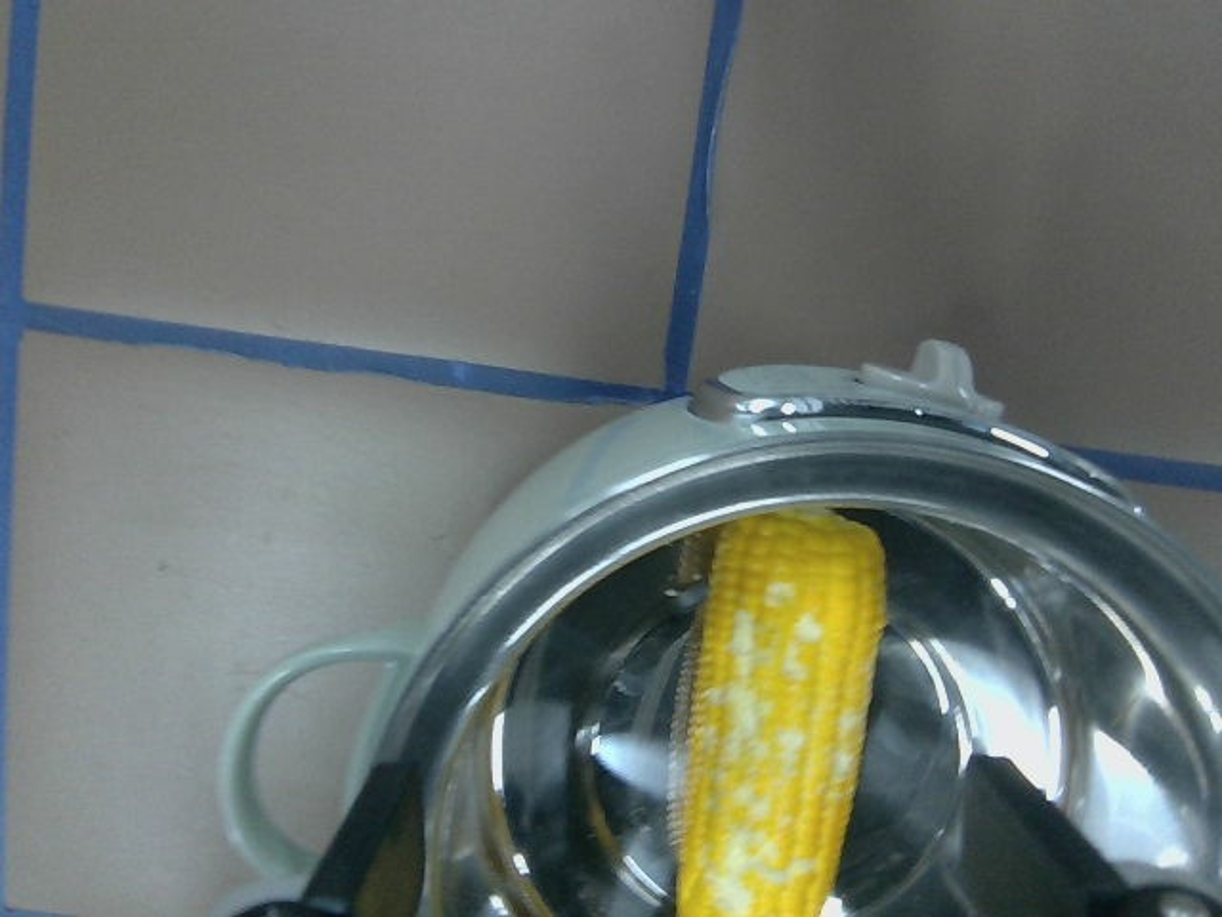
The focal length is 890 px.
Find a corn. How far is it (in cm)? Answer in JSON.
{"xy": [791, 619], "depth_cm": 24.3}
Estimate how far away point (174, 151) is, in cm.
32.0
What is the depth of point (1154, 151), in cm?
32.2
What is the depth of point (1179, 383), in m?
0.33
